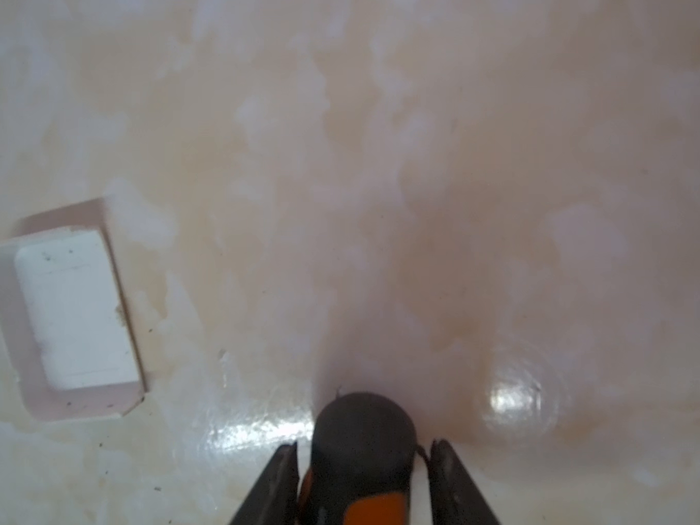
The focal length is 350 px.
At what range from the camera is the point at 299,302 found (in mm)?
106

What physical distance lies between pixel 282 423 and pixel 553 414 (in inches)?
3.23

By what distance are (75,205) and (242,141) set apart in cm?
5.9

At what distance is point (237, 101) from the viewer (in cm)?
10.0

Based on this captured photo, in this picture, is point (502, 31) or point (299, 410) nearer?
point (502, 31)

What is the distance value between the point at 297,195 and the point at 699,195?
4.12 inches

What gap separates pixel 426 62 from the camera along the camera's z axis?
0.09 m

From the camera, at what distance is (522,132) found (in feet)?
0.29

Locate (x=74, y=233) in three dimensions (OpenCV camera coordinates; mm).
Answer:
(-88, -9, 114)

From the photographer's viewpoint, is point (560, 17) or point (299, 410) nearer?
point (560, 17)

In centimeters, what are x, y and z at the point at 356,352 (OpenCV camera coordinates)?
(0.2, 2.5, 10.5)

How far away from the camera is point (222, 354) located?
112 mm

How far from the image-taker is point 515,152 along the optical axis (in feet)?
0.30

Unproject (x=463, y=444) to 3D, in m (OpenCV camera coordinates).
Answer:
(0.034, 0.052, 0.104)

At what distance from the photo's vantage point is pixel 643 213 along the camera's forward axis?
0.288 ft

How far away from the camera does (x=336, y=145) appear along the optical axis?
0.10 metres

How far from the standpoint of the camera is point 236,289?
108 millimetres

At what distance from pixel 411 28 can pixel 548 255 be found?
0.220ft

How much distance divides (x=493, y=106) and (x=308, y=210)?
0.184 feet
